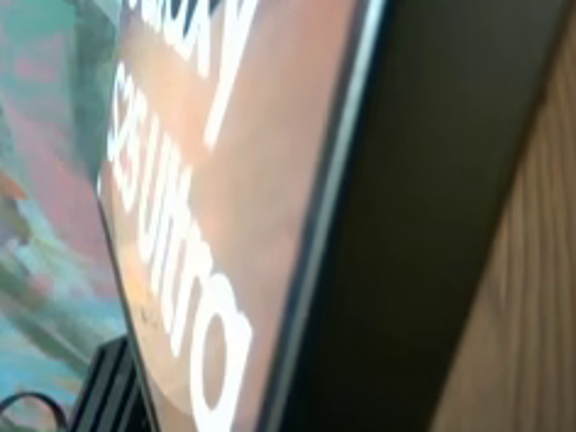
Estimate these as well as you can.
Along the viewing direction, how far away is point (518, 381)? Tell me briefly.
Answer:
Maybe 12.5 in.
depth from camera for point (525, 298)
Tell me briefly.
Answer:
Point (525, 298) sits about 13.7 in away.
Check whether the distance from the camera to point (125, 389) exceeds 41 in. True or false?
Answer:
false
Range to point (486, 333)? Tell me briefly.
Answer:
13.7 in from the camera.
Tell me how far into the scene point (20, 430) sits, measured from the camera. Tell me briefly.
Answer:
49.1 in from the camera.
